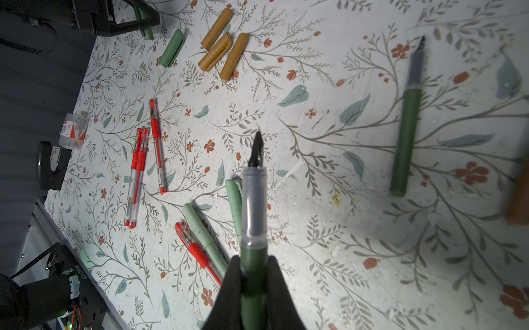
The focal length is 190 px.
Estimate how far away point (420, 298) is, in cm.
13.4
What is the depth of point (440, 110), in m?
0.144
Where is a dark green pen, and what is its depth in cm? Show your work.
Location: (412, 93)
Endpoints: (398, 196), (419, 42)
Size in the image = √((419 - 398)² + (196 - 42)²) = 155 px
True size ≈ 11.9 cm
Depth = focal length · true size / size in the image = 190 · 11.9 / 155 = 14.6 cm
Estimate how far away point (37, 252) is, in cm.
43.5
